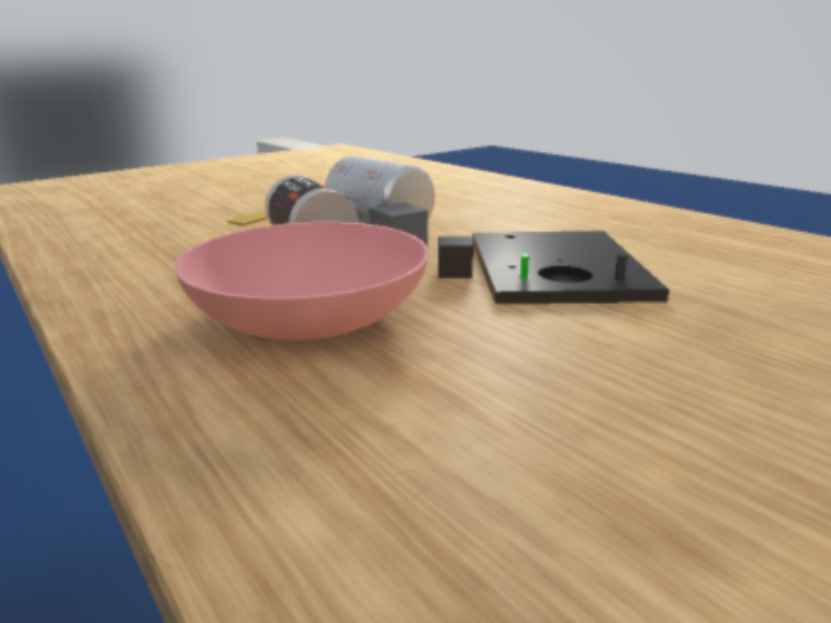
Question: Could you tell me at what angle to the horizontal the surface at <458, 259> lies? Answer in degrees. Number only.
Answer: 90

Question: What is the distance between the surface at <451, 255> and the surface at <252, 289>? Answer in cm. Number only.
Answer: 17.0

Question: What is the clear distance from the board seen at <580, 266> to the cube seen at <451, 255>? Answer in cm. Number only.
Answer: 1.0

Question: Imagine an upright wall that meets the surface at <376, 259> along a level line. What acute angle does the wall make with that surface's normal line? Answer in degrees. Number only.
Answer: 51

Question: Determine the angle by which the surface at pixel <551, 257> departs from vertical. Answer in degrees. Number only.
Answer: 88

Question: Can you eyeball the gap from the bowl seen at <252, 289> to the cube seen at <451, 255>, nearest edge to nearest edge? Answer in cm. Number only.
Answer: 4.4

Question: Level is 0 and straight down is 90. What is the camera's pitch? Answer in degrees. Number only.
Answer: 22

